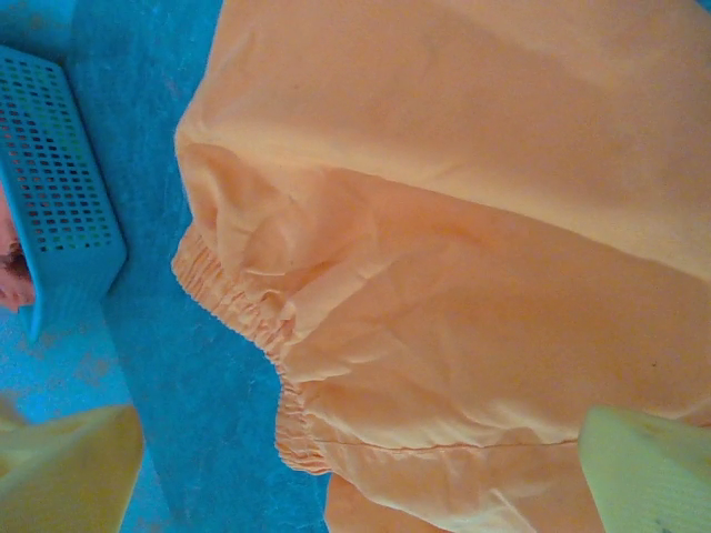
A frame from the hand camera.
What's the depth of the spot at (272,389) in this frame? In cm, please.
Approximately 34.9 cm.

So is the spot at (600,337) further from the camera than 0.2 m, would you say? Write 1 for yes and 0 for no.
0

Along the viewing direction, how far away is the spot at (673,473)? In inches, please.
Approximately 2.6 in.

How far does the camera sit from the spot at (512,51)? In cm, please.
Approximately 13.0 cm.

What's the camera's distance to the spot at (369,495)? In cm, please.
Approximately 19.7 cm.

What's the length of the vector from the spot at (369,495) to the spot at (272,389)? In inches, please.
Approximately 6.7 in.

